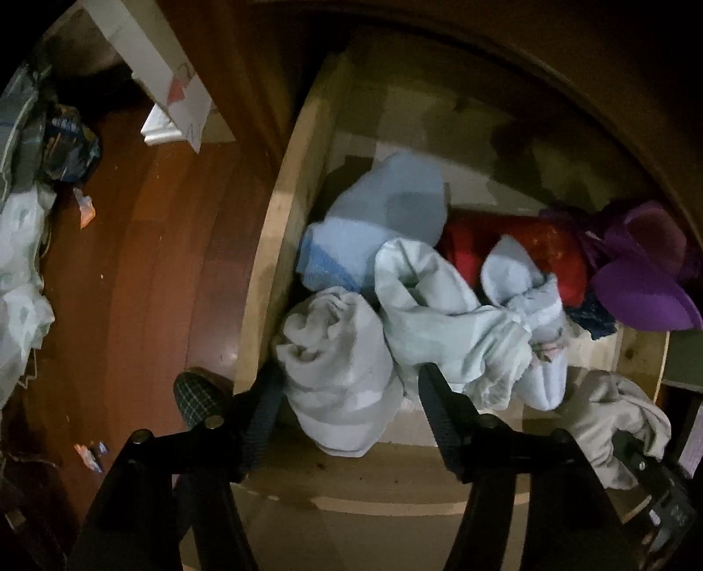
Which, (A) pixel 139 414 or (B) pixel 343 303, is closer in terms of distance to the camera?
(B) pixel 343 303

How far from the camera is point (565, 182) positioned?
0.176m

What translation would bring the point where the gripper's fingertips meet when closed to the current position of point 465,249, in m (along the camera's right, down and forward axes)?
(0.061, -0.060, 0.002)

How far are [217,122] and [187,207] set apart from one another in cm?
16.7

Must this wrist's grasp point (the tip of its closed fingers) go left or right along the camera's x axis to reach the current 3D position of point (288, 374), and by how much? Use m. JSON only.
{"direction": "left", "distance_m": 0.025}

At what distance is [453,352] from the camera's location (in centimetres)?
11.3

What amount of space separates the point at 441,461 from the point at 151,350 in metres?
0.517

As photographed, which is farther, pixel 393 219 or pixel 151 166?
pixel 151 166

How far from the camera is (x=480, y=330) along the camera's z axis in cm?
11.2

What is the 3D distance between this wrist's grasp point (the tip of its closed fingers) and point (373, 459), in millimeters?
75

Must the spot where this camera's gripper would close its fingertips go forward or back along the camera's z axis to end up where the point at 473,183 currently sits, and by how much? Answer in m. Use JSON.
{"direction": "forward", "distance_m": 0.042}

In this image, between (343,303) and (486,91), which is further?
(486,91)

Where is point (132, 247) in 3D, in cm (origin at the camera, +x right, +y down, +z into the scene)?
(-44.7, -10.3, 41.3)

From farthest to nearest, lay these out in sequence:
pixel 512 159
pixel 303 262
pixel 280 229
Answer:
pixel 512 159
pixel 303 262
pixel 280 229

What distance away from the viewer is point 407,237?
0.414ft

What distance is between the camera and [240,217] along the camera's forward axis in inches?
16.72

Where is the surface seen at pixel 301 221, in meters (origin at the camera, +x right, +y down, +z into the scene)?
(-0.024, -0.037, 0.125)

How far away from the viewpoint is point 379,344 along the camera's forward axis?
0.374 feet

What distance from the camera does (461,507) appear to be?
10.9cm

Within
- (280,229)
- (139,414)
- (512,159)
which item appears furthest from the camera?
(139,414)

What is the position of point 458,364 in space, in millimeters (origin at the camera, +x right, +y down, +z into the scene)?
(50, 30, 114)

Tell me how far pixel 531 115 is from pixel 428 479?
11.17 inches

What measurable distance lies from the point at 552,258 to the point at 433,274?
89mm

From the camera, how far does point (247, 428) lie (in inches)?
2.92

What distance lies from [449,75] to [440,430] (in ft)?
0.730

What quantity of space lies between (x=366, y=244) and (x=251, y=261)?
0.350m

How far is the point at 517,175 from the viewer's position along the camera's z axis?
0.571 feet
